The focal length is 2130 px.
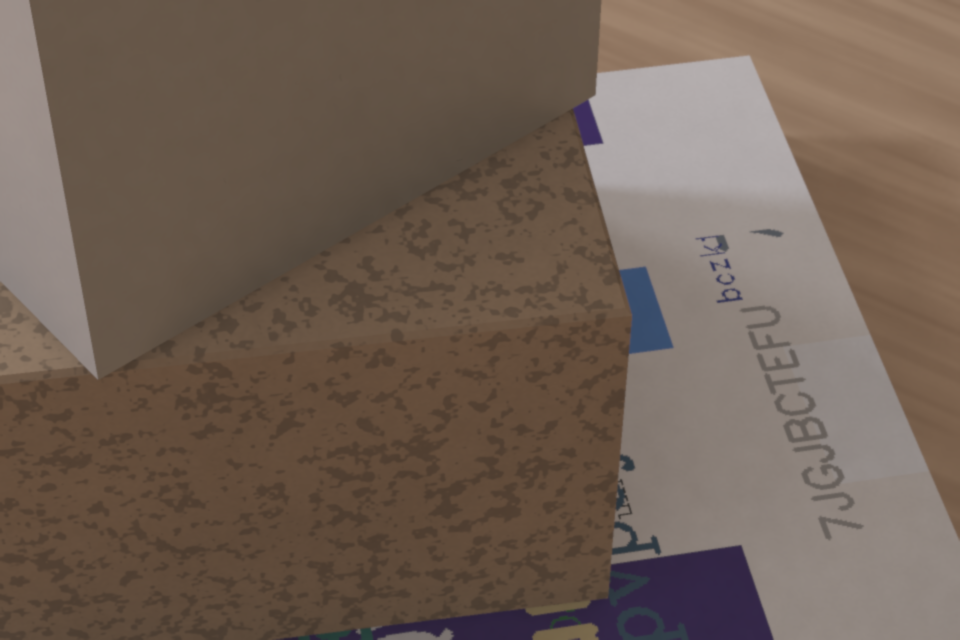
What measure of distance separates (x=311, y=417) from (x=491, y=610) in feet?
0.180

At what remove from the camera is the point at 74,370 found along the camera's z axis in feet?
0.894

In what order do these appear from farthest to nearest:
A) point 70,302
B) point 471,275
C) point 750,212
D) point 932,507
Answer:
point 750,212 → point 932,507 → point 471,275 → point 70,302

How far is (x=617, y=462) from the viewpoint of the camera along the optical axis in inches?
11.91

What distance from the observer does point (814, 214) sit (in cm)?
38.7

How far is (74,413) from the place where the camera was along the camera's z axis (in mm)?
278

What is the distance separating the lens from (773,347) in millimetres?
364

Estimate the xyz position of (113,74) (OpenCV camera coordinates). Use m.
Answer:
(-0.042, -0.028, 0.241)

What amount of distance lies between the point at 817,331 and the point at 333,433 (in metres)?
0.111

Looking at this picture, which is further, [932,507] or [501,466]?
[932,507]

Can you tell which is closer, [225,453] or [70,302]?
[70,302]

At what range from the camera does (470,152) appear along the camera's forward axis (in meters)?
0.296

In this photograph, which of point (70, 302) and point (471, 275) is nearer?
point (70, 302)

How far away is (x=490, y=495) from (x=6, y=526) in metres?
0.067

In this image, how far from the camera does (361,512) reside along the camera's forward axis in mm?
302

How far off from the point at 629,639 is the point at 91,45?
0.134m

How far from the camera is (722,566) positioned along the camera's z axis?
0.331m

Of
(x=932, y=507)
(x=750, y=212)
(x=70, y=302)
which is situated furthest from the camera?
(x=750, y=212)

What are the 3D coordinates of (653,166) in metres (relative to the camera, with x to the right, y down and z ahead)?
(0.032, -0.029, 0.395)

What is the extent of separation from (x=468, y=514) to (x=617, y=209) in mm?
98

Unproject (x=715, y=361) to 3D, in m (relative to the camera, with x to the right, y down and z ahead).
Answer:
(0.040, 0.007, 0.361)

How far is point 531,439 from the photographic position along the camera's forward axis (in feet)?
0.971

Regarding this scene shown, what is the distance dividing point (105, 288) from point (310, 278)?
0.108 feet
